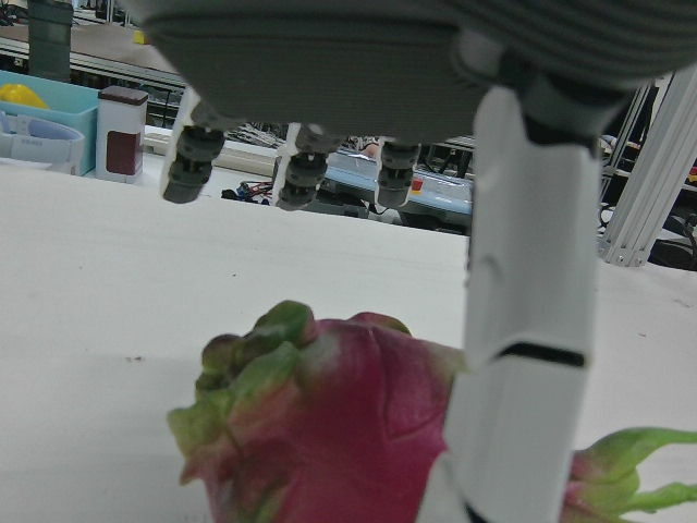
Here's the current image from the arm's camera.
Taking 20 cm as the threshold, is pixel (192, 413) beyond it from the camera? No.
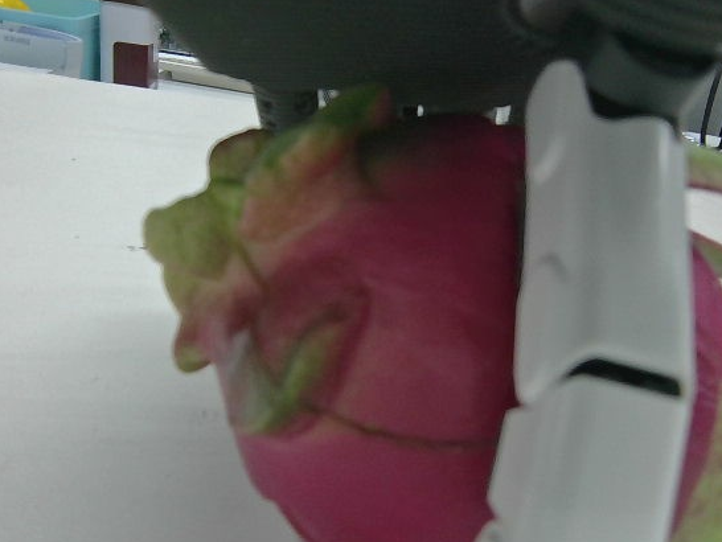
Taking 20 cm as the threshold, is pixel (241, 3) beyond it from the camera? No.
